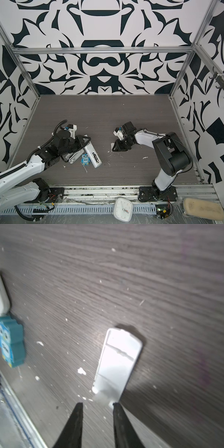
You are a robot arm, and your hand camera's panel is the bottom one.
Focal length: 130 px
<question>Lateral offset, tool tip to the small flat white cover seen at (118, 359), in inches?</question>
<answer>Estimate: 0.6 inches to the right.</answer>
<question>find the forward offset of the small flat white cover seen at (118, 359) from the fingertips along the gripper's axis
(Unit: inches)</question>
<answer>I'd say 0.6 inches.</answer>
